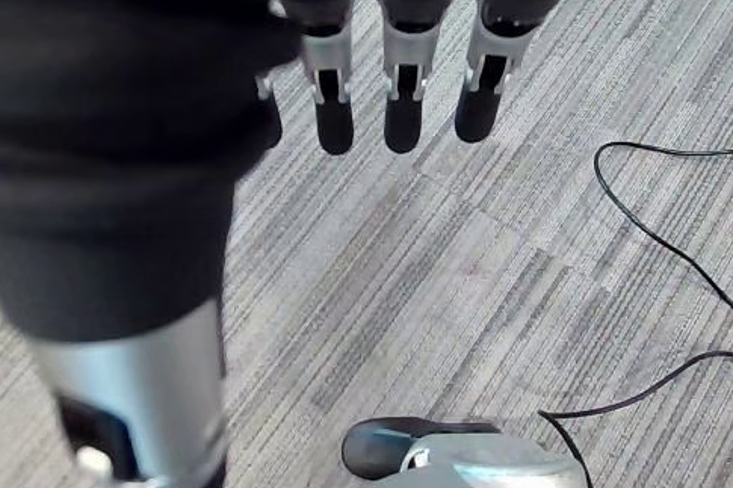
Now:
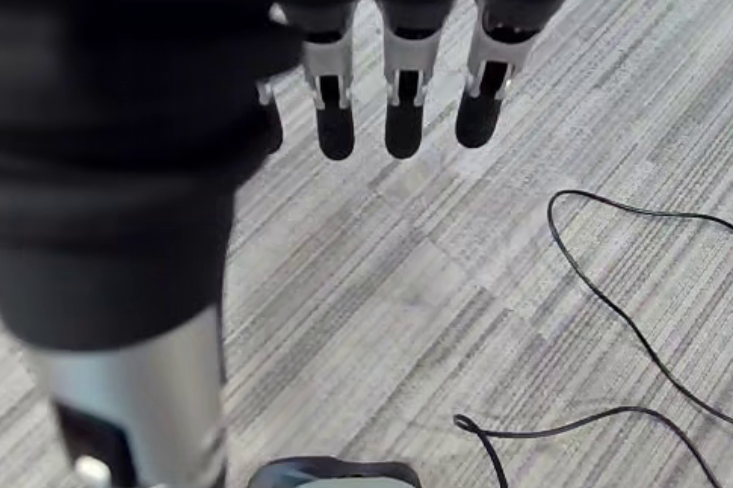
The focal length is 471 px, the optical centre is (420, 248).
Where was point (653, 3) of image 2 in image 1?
on the gripper
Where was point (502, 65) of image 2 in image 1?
on the gripper
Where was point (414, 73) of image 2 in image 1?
on the gripper
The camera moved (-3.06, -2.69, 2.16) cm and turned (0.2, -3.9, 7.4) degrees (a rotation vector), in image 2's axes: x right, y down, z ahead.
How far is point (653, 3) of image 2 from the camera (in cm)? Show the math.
In image 1: it moves with the camera, so can't triangulate
Depth by eye ≈ 5.6 cm
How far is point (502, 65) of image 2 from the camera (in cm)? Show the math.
In image 1: it moves with the camera, so can't triangulate
Depth by eye ≈ 16.5 cm
